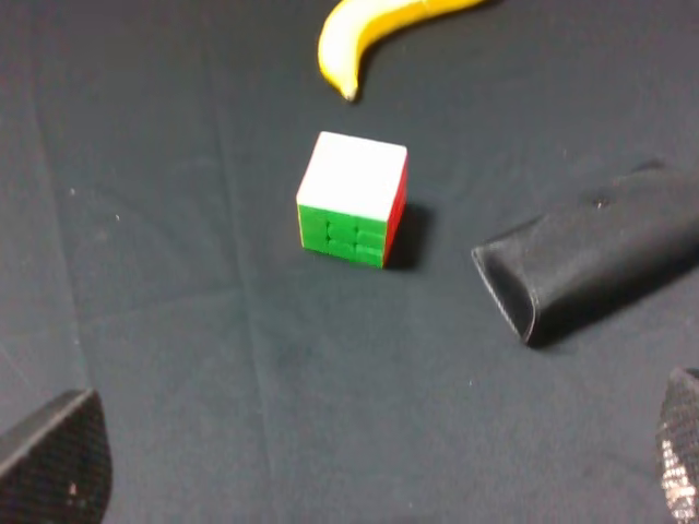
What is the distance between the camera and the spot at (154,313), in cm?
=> 41.3 cm.
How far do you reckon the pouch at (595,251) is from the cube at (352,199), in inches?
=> 5.8 in.
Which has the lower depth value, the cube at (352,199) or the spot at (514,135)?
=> The cube at (352,199).
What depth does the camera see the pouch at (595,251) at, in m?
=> 0.394 m.
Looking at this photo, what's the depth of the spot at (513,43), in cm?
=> 53.9 cm.
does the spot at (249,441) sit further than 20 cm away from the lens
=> Yep.
